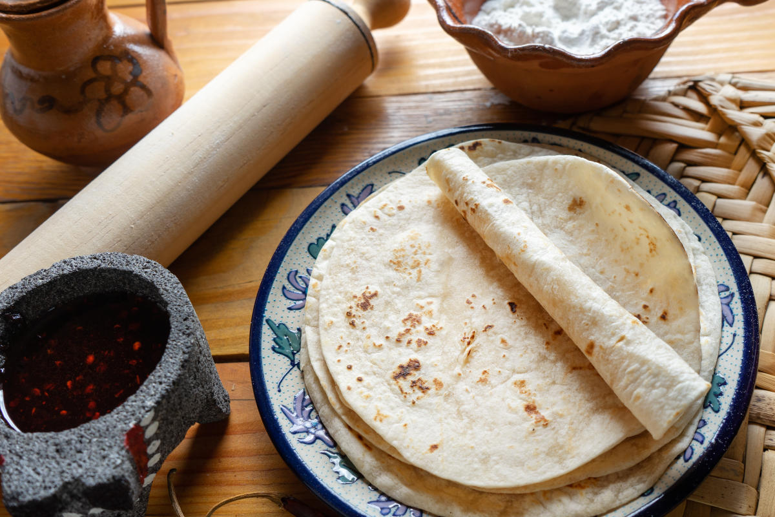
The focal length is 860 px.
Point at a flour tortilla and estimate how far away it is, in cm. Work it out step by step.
Location: (536, 342)
Edges: (381, 194), (642, 454)
Size in the image = sqrt((642 - 381)^2 + (454 - 194)^2) = 368 px
Actual size: about 18.1 cm
Depth = focal length * actual size / size in the image = 860 * 18.1 / 368 = 42.3 cm
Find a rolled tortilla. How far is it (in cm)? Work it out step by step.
Location: (574, 299)
Edges: (434, 152), (683, 413)
Size in the image = sqrt((683 - 434)^2 + (413 - 152)^2) = 361 px
Actual size: about 17.4 cm
Depth = focal length * actual size / size in the image = 860 * 17.4 / 361 = 41.5 cm
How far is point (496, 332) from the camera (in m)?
0.441
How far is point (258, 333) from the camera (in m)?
0.462
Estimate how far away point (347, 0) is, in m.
0.592
